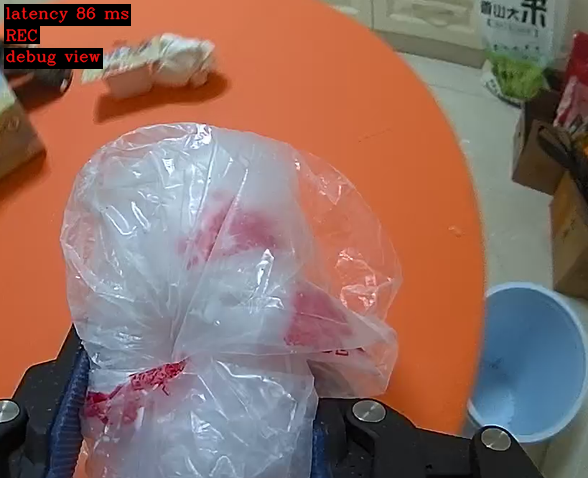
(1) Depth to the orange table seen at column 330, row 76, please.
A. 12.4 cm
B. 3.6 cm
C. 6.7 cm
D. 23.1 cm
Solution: D
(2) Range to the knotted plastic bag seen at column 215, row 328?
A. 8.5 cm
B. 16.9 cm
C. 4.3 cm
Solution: A
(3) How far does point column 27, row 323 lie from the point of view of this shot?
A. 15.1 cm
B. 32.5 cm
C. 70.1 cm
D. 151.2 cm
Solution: A
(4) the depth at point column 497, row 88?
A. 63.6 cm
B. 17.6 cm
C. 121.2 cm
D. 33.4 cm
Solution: C
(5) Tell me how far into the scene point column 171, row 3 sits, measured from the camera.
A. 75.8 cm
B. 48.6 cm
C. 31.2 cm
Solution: C
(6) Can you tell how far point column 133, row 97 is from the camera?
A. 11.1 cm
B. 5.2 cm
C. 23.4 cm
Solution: C
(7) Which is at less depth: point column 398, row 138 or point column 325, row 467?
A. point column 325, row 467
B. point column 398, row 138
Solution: A
